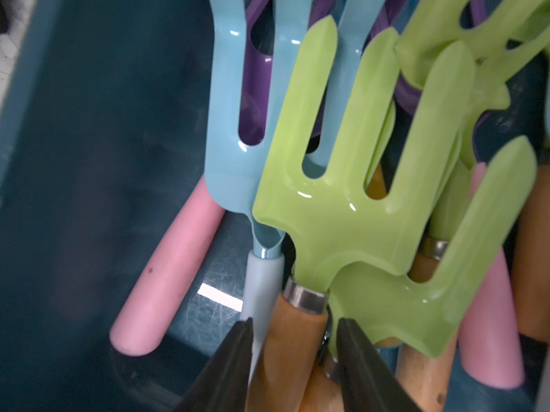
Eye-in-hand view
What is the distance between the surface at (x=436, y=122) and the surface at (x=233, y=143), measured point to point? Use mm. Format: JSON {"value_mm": 82}
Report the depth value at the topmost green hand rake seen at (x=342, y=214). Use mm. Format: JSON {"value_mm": 89}
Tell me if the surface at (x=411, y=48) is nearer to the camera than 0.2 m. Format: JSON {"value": true}
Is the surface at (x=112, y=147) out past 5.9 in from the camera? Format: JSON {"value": false}
